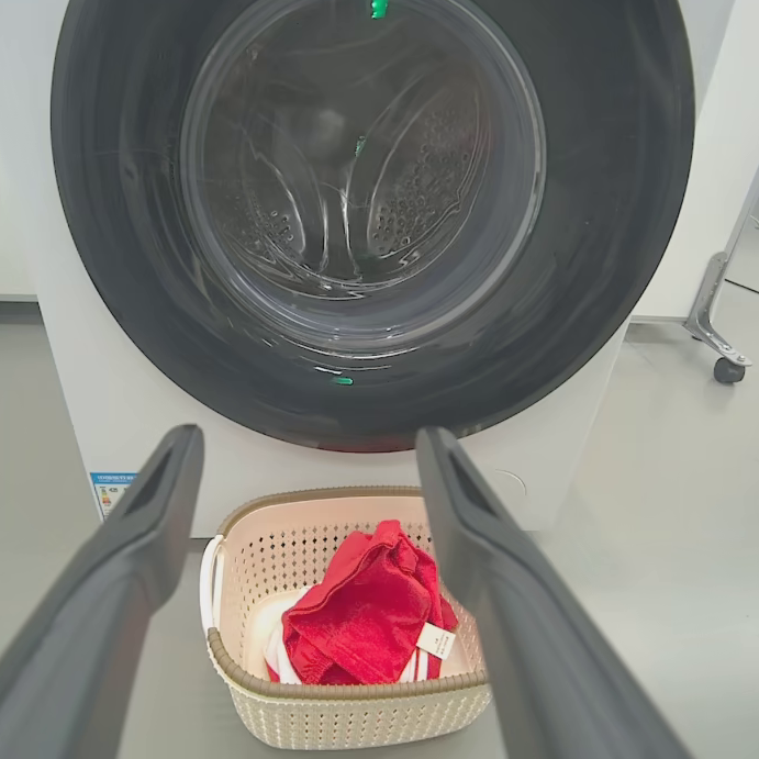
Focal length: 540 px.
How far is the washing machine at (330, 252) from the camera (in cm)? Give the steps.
Physical size ≈ 51.7 cm
Edge pixels: (28, 252), (662, 252)
Size in the image = 662 - 28 = 634 px
Distance = focal length * physical size / size in the image = 540 * 51.7 / 634 = 44.0 cm
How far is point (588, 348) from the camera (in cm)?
44.0
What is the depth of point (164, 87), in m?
0.40
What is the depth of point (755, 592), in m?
0.67
